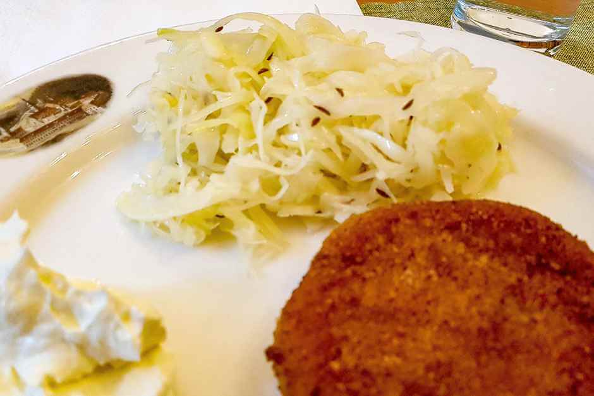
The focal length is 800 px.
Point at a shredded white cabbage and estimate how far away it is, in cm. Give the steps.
Pixel: (308, 130)
Edges: (146, 133), (513, 114)
Span in the image = √((513 - 146)² + (133 - 114)²) = 367 px
Actual span ≈ 12.0 cm
Distance = focal length × actual span / span in the image = 800 × 12.0 / 367 = 26.2 cm
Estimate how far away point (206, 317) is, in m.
0.233
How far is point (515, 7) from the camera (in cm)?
34.6
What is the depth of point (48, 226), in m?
0.260
